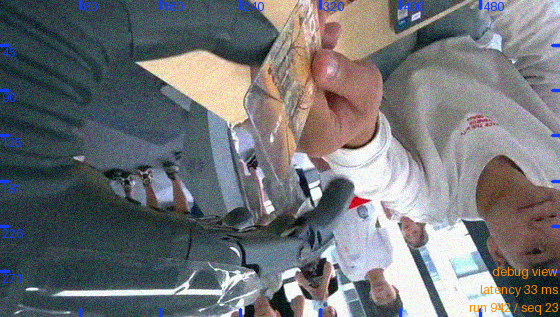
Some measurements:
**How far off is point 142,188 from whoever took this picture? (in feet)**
8.2

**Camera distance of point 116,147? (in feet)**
6.5

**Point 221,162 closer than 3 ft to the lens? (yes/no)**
No

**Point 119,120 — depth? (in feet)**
5.7

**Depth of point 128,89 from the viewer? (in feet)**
5.0

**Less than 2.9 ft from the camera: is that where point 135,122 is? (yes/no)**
No

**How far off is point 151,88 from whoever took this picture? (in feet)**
5.1

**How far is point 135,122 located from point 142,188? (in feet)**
3.0

